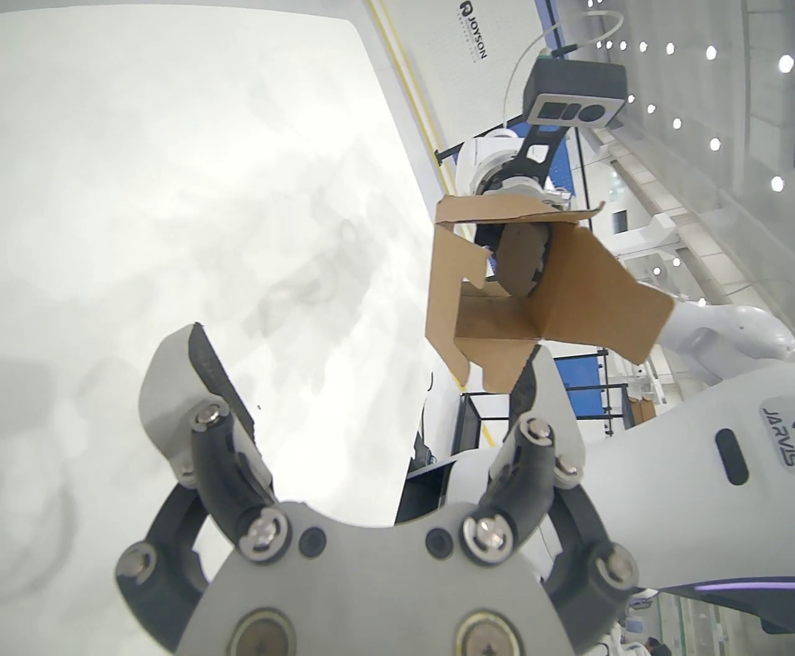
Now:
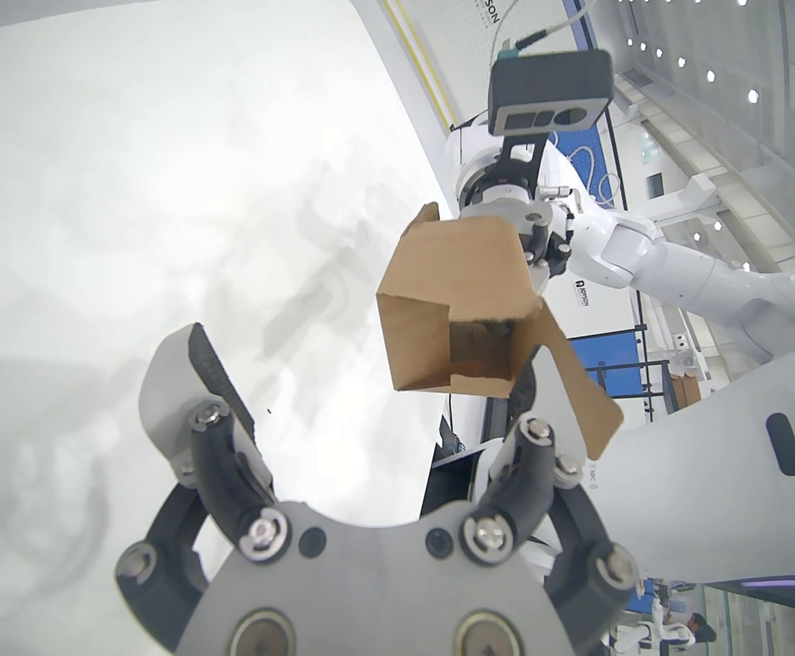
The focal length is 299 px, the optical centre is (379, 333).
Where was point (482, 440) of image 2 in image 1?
[452, 452]
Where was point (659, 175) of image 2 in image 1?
[624, 212]
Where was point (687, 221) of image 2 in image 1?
[648, 256]
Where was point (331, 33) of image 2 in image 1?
[335, 54]
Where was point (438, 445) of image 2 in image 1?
[412, 457]
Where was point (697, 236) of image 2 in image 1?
[657, 270]
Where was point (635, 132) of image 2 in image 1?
[604, 171]
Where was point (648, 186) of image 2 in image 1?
[613, 222]
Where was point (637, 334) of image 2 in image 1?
[599, 359]
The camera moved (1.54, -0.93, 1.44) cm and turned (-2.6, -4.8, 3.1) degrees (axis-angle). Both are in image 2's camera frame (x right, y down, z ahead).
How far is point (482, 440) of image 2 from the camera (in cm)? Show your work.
In image 1: (452, 452)
Lens distortion: small
Corrected for the turn = (452, 452) rotated by (2.6, 4.8, -3.1) degrees = (484, 435)
Parallax in y = 435 − 440 = -5 px, too small to triangulate
Depth ≈ 204.8 cm
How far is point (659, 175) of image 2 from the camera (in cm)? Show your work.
In image 1: (624, 212)
Lens distortion: too large to triangulate
Depth ≈ 410.5 cm
